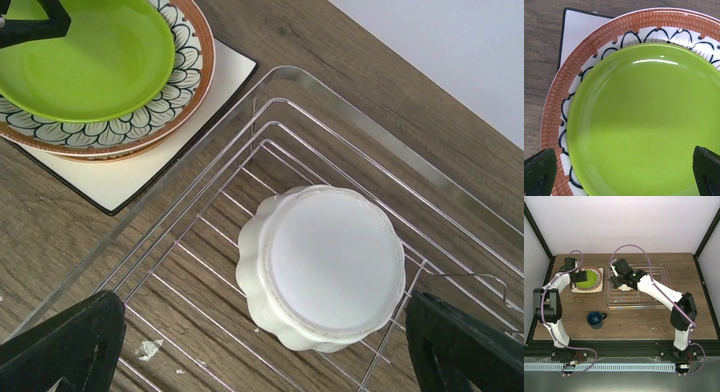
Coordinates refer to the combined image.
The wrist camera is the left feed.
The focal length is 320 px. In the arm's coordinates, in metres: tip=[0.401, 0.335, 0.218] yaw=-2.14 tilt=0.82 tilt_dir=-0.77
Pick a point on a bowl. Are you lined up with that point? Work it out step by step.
Bowl: at (328, 271)
Spot straight below the gripper: (215, 314)
Offset right in the image: about 0.074 m
Offset up in the image: about 0.031 m
Image right, in the arm's axes = (cos(yaw), sin(yaw)) = (cos(-2.14), sin(-2.14)) = (-0.539, -0.842)
Image up, in the arm's axes = (-sin(yaw), cos(yaw)) = (0.842, -0.539)
Move = offset right * image right + offset up * image up = 0.074 * (-0.539, -0.842) + 0.031 * (0.842, -0.539) = (-0.014, -0.079) m
New position = tip + move = (0.401, 0.335) + (-0.014, -0.079) = (0.387, 0.256) m
Distance to move = sqrt((-0.014)^2 + (-0.079)^2) = 0.080 m
Lined up (within 0.02 m)? 0.080 >= 0.02, so no
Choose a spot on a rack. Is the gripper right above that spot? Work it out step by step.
Rack: at (360, 122)
Spot straight below the gripper: (215, 314)
Offset right in the image: about 0.091 m
Offset up in the image: about 0.136 m
Image right, in the arm's axes = (cos(yaw), sin(yaw)) = (cos(-2.14), sin(-2.14)) = (-0.539, -0.842)
Image up, in the arm's axes = (-sin(yaw), cos(yaw)) = (0.842, -0.539)
Move = offset right * image right + offset up * image up = 0.091 * (-0.539, -0.842) + 0.136 * (0.842, -0.539) = (0.065, -0.150) m
New position = tip + move = (0.401, 0.335) + (0.065, -0.150) = (0.466, 0.185) m
Distance to move = sqrt(0.065^2 + (-0.150)^2) = 0.163 m
Lined up (within 0.02 m)? 0.163 >= 0.02, so no
